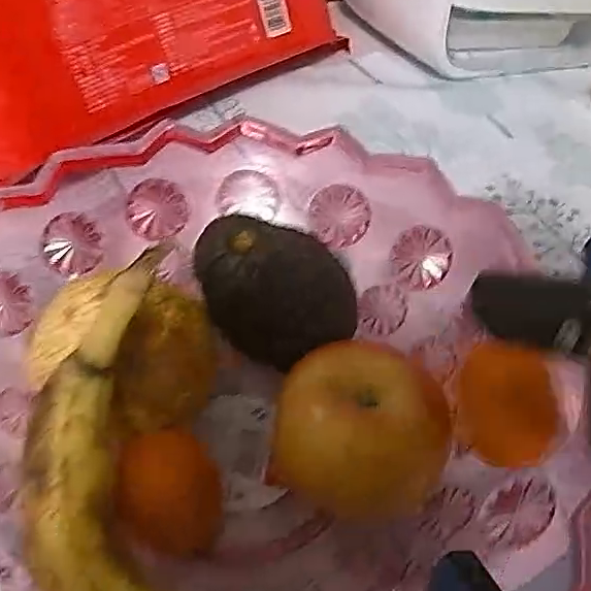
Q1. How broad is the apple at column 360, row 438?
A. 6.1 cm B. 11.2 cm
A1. A

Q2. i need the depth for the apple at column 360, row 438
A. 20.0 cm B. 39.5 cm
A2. A

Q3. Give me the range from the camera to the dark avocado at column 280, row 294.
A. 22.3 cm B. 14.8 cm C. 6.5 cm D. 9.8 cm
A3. A

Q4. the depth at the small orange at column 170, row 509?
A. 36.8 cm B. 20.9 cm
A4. B

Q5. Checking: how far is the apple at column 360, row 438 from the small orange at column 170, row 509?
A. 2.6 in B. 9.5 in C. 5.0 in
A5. A

